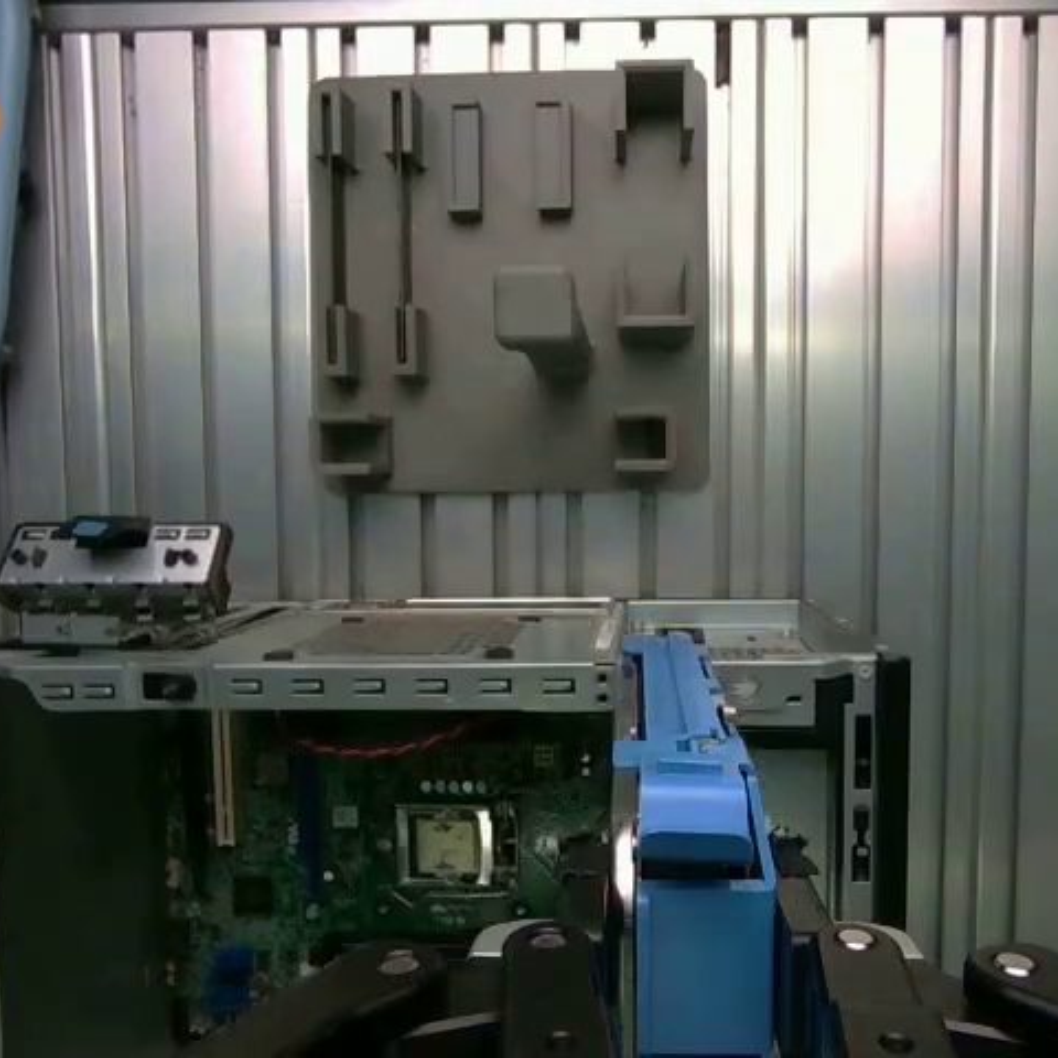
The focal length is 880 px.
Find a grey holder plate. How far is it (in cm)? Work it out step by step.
Position in the image: (508, 221)
Edge pixels: (508, 75), (512, 489)
Size in pixels = √((512 - 508)² + (489 - 75)²) = 414 px
Actual size ≈ 21.5 cm
Distance from the camera = focal length × actual size / size in pixels = 880 × 21.5 / 414 = 45.7 cm
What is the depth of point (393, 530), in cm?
47.2
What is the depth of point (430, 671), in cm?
30.1
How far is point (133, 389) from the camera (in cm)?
47.2
